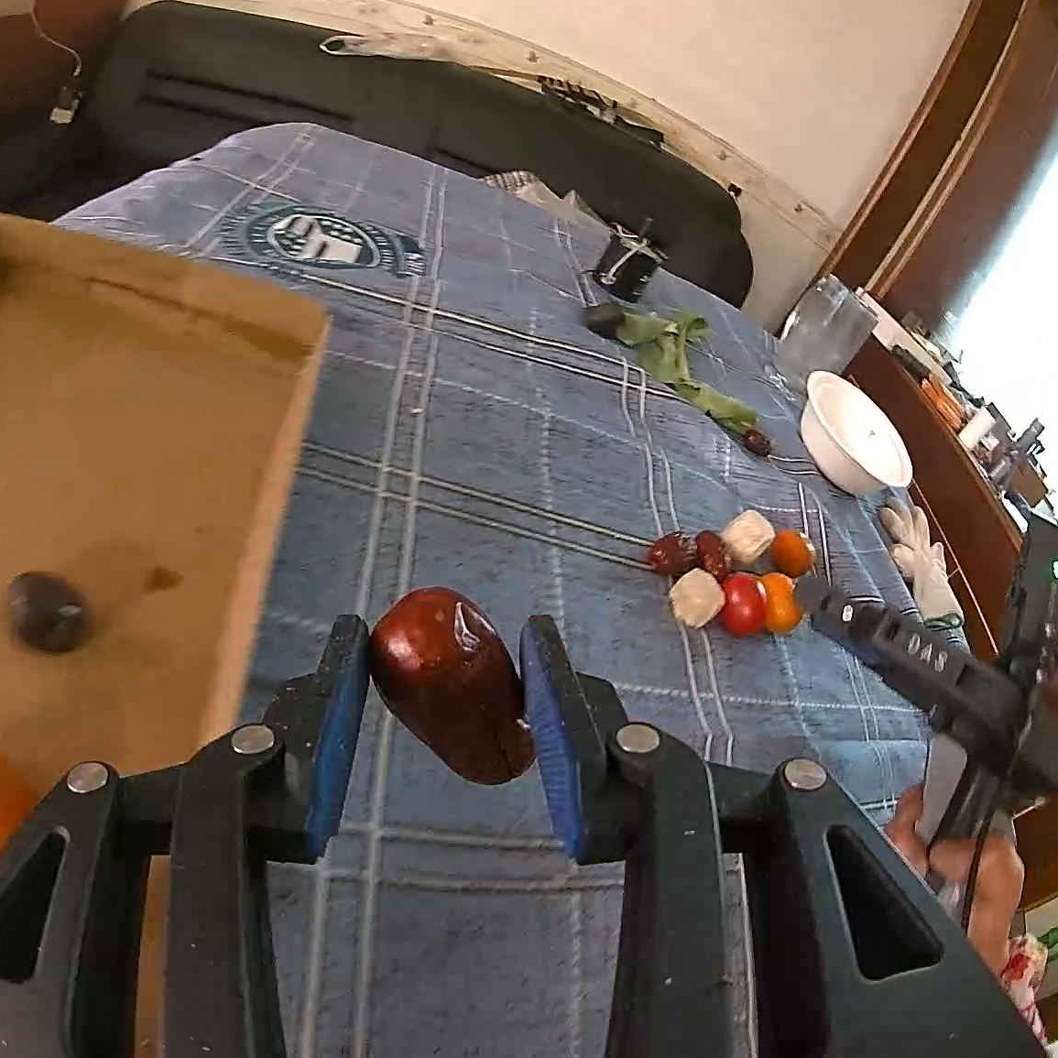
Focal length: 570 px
Relative to the dark red jujube at column 449, row 697, the cardboard tray at column 275, row 509 is, in the camera's directions, 2.1 in to the left, 1.4 in up and 2.5 in forward.
The position of the dark fruit at column 48, row 612, relative to the cardboard tray at column 275, row 509 in the camera's left/right, up/down and forward/back directions, is 2.3 in to the left, 1.1 in down and 1.7 in back.
